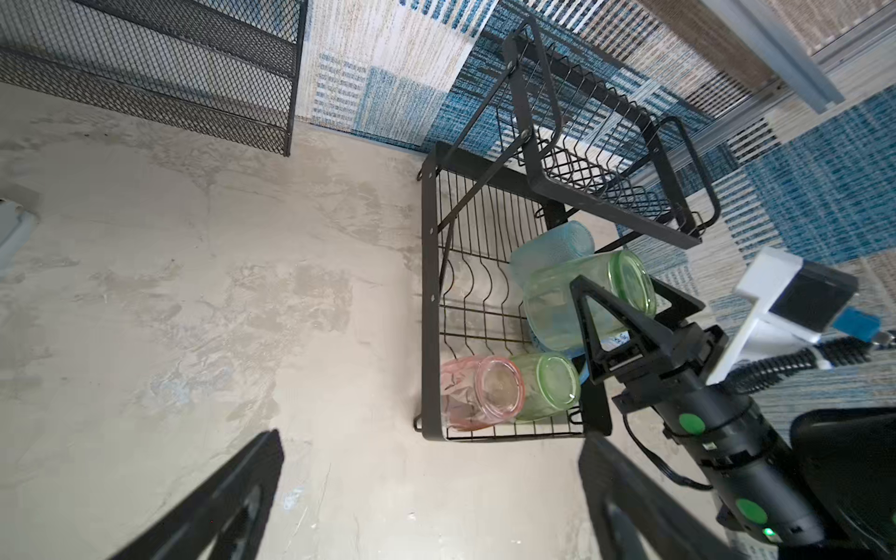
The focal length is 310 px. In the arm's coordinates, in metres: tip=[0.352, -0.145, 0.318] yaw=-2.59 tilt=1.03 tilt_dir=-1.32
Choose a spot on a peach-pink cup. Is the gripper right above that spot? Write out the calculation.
Peach-pink cup: pixel (484, 393)
Where the gripper would land: (306, 450)
Error right in the picture ≈ 0.151 m
Error up in the picture ≈ 0.049 m
Picture right, in the arm's axes = (cos(yaw), sin(yaw)) = (cos(-2.59), sin(-2.59)) = (-0.852, -0.524)
Picture up, in the arm's axes = (-sin(yaw), cos(yaw)) = (0.524, -0.852)
Move = error right * picture right + error up * picture up = 0.151 * (-0.852, -0.524) + 0.049 * (0.524, -0.852) = (-0.103, -0.121) m
Goal = tip + move = (0.352, -0.145) + (-0.103, -0.121) = (0.249, -0.266) m
Distance to move = sqrt((-0.103)^2 + (-0.121)^2) = 0.159 m
Lined up (within 0.02 m)? 0.159 >= 0.02, so no
